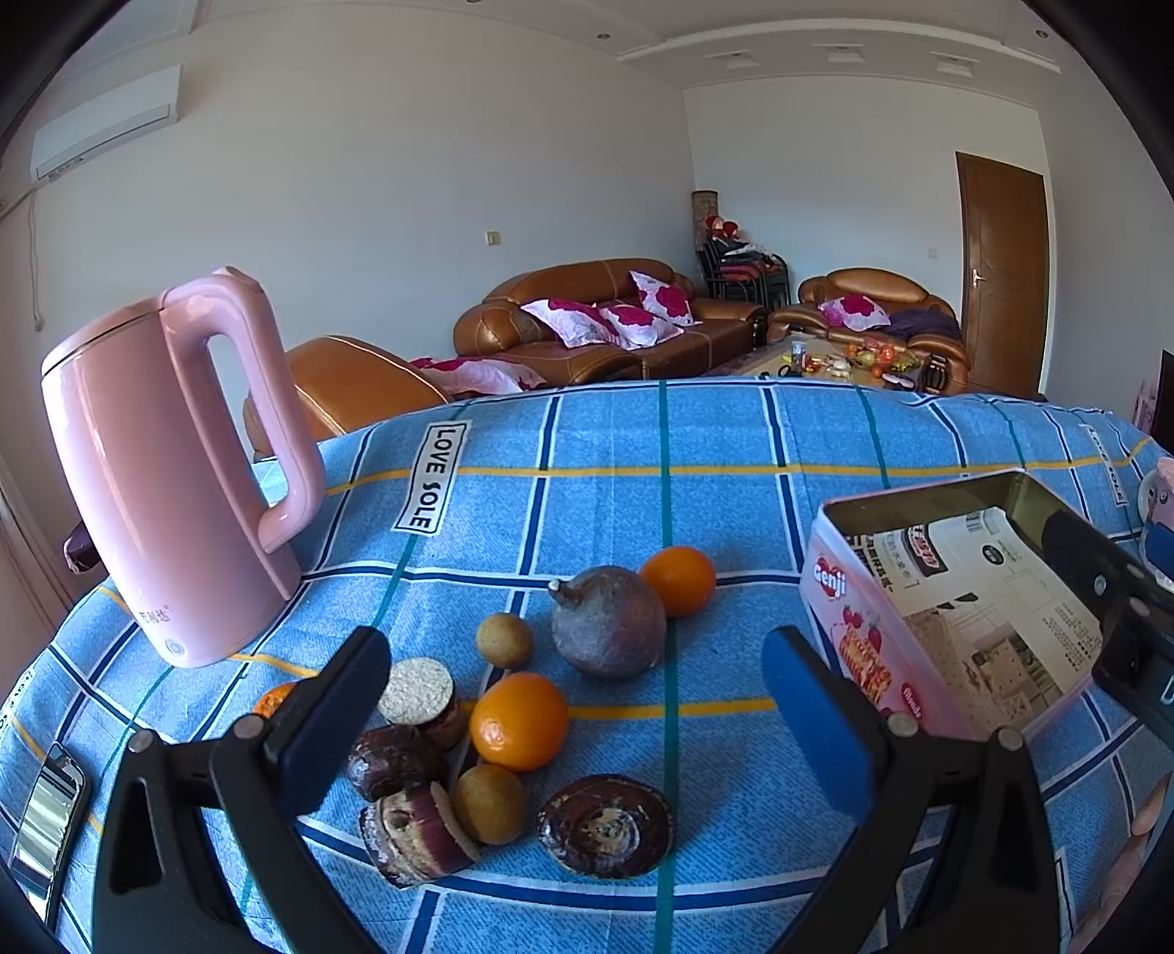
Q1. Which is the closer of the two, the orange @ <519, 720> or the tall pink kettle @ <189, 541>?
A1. It's the orange.

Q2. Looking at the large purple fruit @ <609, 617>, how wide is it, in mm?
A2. About 45 millimetres across.

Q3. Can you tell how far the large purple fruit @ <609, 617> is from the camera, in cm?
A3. Somewhere near 16.5 centimetres.

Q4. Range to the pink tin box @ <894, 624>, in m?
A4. Depth: 0.128 metres.

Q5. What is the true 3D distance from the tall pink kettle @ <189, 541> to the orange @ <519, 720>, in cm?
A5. My estimate is 20.7 centimetres.

